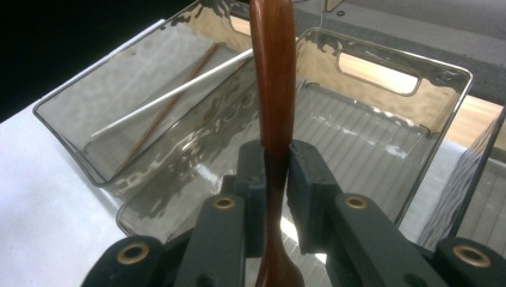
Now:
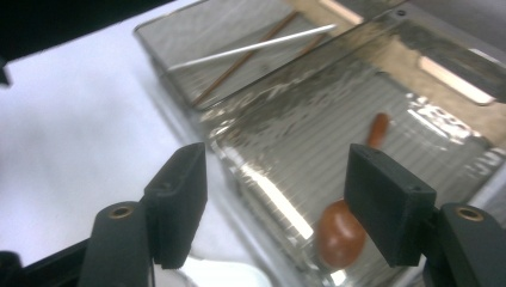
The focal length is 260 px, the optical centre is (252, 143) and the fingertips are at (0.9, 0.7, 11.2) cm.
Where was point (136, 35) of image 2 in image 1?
[37, 115]
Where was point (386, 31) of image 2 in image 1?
[298, 41]
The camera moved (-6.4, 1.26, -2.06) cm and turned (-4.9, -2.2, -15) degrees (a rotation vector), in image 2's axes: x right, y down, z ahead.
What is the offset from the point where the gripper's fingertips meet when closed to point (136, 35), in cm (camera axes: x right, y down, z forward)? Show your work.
Match in image 1: (37, 115)
Lens distortion: small
Without the rotation = (37, 115) rotated by (4.9, 2.2, 15) degrees = (66, 40)
Shift in x = 66 − 136 = -70 px
Pixels from centre = 66 − 252 = -186 px
Depth = (focal length × move right − pixels from centre × move ahead) / shift = (260 × (-6.4) − (-186) × (-2.06)) / (-70) = (-1664 − 383.16) / (-70) = -2047.16 / (-70) = 29.2 cm
Right of the camera ≈ -13.1 cm
Down from the camera ≈ -12.2 cm
From the fingertips = (right, down, depth) − fingertips = (-13.1, -12.2, 29.2) − (0.9, 0.7, 11.2) = (-14.0, -12.9, 18.0) cm
Is that point where the fingertips would close? no
